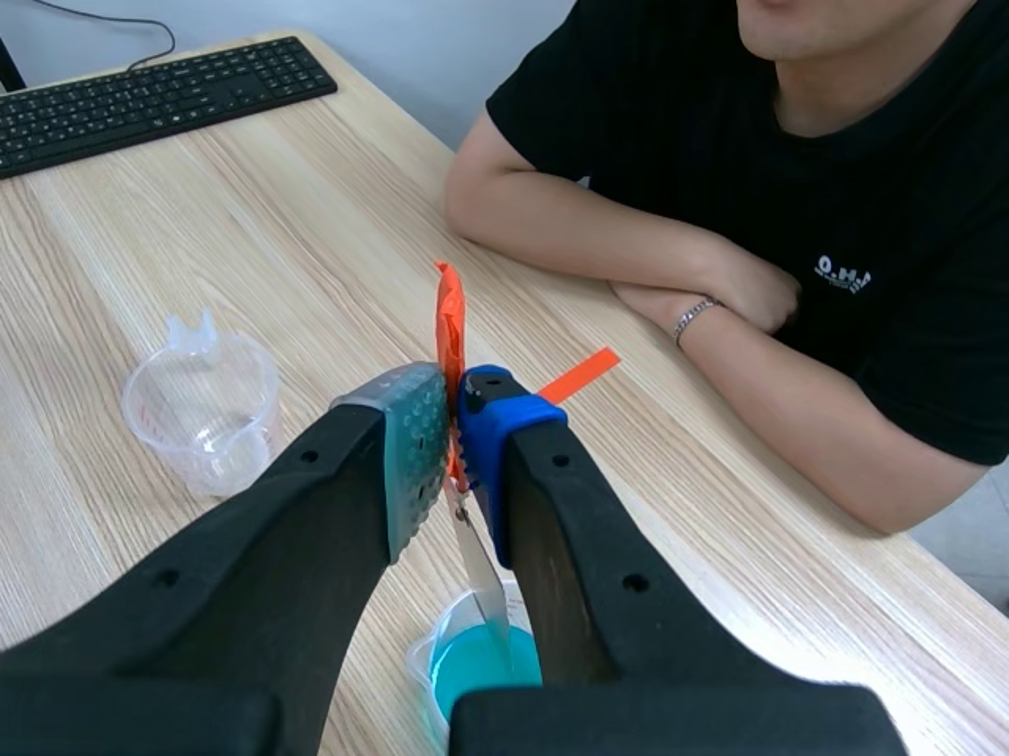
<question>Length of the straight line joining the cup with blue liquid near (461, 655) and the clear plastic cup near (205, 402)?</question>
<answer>11.2 in</answer>
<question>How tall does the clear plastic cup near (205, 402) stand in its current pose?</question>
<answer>3.5 in</answer>
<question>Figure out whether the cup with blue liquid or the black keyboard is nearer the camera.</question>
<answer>The cup with blue liquid</answer>
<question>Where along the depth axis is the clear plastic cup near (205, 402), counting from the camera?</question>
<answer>19.2 in</answer>
